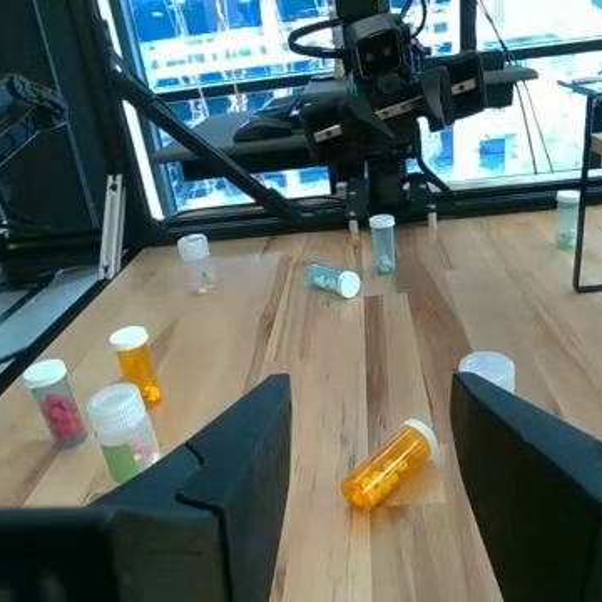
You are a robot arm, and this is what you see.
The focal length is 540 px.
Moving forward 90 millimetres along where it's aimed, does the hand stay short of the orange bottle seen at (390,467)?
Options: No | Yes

Yes

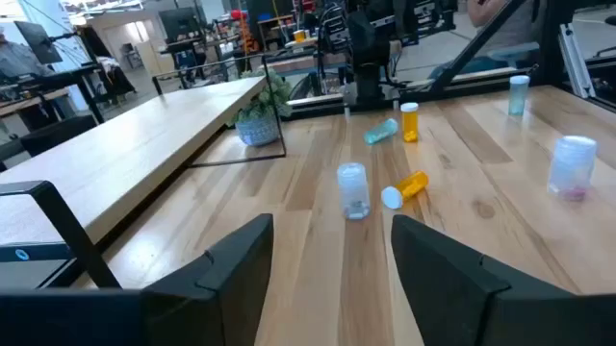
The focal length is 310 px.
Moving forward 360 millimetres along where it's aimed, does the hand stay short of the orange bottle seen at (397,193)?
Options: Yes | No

No

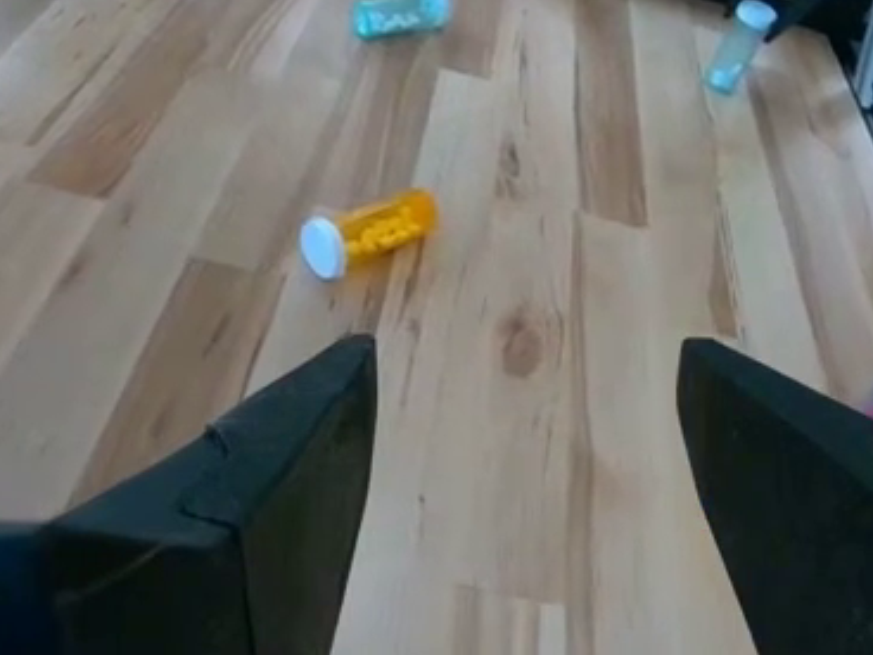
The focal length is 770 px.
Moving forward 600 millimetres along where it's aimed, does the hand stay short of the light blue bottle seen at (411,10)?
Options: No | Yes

No

